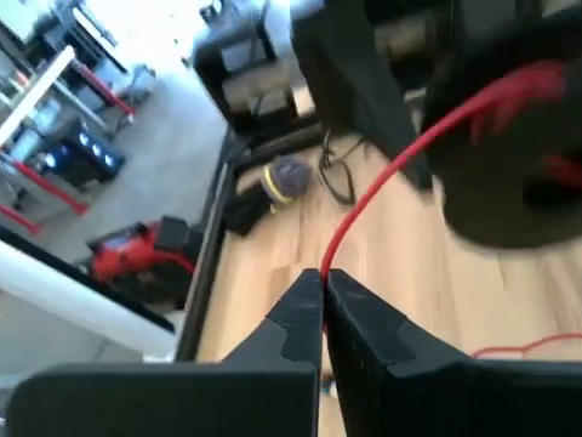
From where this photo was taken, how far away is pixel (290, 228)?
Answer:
55.6 cm
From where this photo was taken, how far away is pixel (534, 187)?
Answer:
11.2 cm
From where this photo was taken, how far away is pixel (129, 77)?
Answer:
455.9 cm
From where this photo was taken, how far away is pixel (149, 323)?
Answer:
163.1 cm
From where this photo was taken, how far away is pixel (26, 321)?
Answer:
279.5 cm
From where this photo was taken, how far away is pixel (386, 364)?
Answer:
5.9 cm
